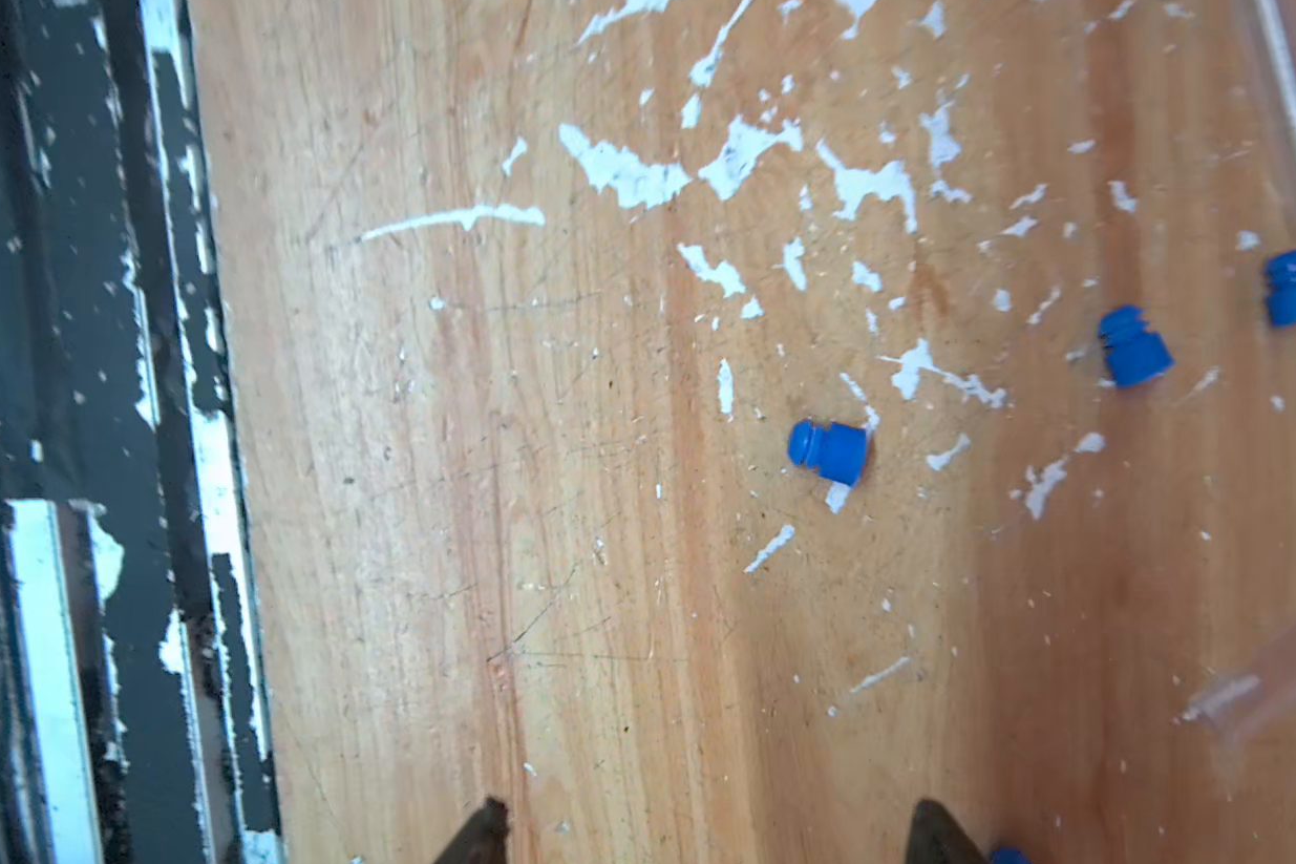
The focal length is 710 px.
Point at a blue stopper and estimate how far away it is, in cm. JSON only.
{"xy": [1133, 349], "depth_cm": 21.3}
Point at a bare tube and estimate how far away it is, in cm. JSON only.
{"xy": [1259, 695], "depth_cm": 23.5}
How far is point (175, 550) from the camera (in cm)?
19.9
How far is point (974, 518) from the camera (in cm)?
22.2
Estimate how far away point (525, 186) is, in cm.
20.2
